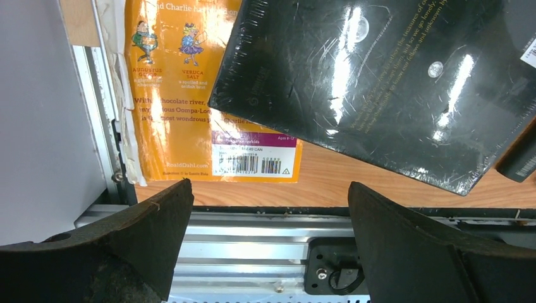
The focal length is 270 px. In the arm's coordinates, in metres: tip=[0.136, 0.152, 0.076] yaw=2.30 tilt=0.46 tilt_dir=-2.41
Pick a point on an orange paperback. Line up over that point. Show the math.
Orange paperback: pixel (184, 95)
Where the gripper would land: (270, 144)
Gap right in the image ≈ -0.058 m
Gap up in the image ≈ 0.037 m
Image right, in the arm's axes = (cos(yaw), sin(yaw)) = (cos(2.30), sin(2.30)) = (-0.666, 0.746)
Image up, in the arm's axes = (-sin(yaw), cos(yaw)) = (-0.746, -0.666)
Move = gap right * image right + gap up * image up = -0.058 * (-0.666, 0.746) + 0.037 * (-0.746, -0.666) = (0.011, -0.068) m
New position = tip + move = (0.136, 0.152) + (0.011, -0.068) = (0.147, 0.084) m
Length of the move = sqrt(0.011^2 + (-0.068)^2) = 0.069 m
Lined up to begin with (within 0.02 m)? 0.069 >= 0.02, so no
